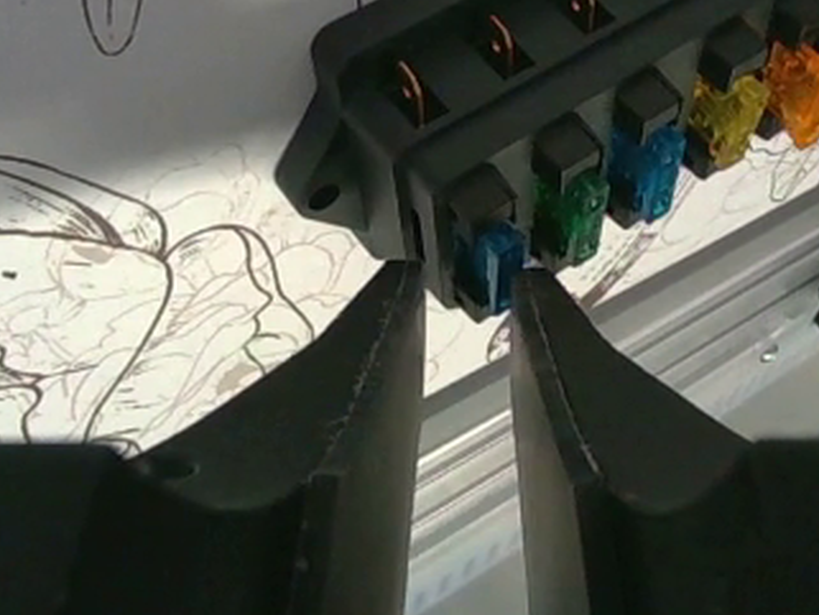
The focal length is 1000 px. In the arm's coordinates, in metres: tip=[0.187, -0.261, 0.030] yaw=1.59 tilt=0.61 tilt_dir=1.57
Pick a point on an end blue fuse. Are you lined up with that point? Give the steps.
End blue fuse: pixel (491, 261)
Going straight down, the gripper lands at: (394, 238)
Gap right in the picture ≈ 0.005 m
Gap up in the picture ≈ 0.011 m (measured parallel to the ground, though from here the point appears below the landing spot)
Picture right, in the arm's axes = (cos(yaw), sin(yaw)) = (cos(1.59), sin(1.59)) = (-0.019, 1.000)
Picture up, in the arm's axes = (-sin(yaw), cos(yaw)) = (-1.000, -0.019)
Move = gap right * picture right + gap up * picture up = 0.005 * (-0.019, 1.000) + 0.011 * (-1.000, -0.019) = (-0.011, 0.005) m
New position = tip + move = (0.187, -0.261) + (-0.011, 0.005) = (0.176, -0.256) m
Distance to move = sqrt((-0.011)^2 + 0.005^2) = 0.012 m
Lined up (within 0.02 m)? 0.012 < 0.02, so yes
